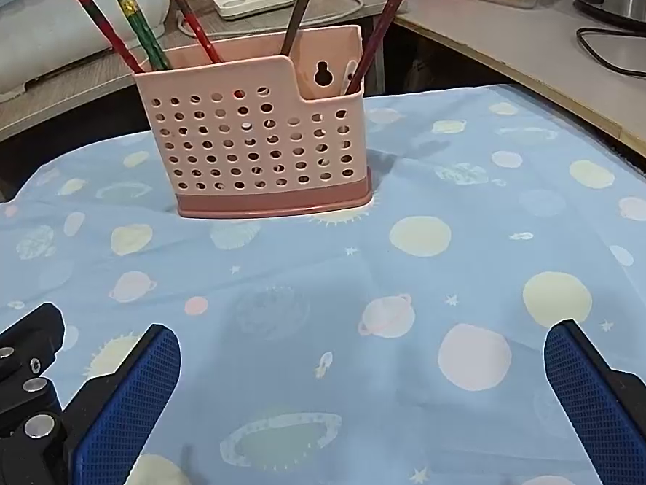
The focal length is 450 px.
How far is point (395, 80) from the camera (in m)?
0.947
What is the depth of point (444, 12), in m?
0.733
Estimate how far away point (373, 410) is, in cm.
24.9
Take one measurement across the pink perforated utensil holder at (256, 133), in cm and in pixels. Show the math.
Actual span ≈ 15.8 cm
Opposite edges: (246, 37), (266, 215)
Span in the image = √((266 − 246)² + (215 − 37)²) = 179 px
